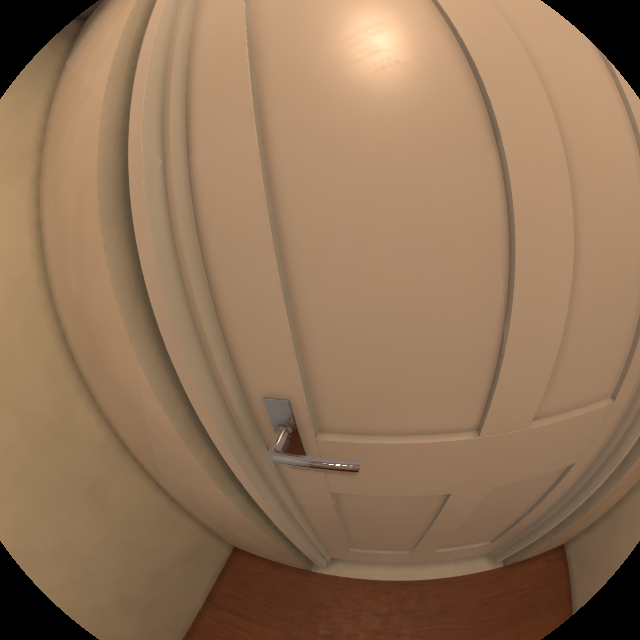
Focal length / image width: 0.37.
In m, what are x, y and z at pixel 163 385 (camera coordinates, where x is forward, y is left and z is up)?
(0.249, 0.203, -0.085)

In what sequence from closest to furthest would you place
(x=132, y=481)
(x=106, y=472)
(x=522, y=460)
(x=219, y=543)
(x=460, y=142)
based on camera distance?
(x=460, y=142) → (x=522, y=460) → (x=106, y=472) → (x=132, y=481) → (x=219, y=543)

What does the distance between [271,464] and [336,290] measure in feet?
1.099

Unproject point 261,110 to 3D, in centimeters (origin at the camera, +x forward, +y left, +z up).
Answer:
(17.9, 6.4, 23.0)

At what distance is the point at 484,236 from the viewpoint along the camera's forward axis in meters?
0.179

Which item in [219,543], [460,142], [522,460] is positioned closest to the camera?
[460,142]

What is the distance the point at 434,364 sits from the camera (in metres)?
0.242

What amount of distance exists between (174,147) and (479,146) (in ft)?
1.059

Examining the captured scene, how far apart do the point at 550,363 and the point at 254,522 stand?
62.0cm

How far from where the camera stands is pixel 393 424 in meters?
0.288

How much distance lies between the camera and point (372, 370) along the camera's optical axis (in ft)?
0.867

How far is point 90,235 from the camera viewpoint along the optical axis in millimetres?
171

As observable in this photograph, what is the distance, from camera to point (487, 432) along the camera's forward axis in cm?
24.2

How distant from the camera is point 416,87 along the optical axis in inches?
5.30

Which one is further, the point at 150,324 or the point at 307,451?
the point at 307,451

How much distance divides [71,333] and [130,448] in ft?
1.189

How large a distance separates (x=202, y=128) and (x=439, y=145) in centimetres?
26.0

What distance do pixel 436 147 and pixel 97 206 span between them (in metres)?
0.357

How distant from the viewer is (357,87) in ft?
0.491

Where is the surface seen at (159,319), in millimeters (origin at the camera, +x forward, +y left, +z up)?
(219, 179, 1)

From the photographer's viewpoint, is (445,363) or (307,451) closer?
(445,363)

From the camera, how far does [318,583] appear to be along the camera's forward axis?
1.831ft

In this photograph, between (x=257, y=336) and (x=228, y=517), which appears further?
(x=228, y=517)
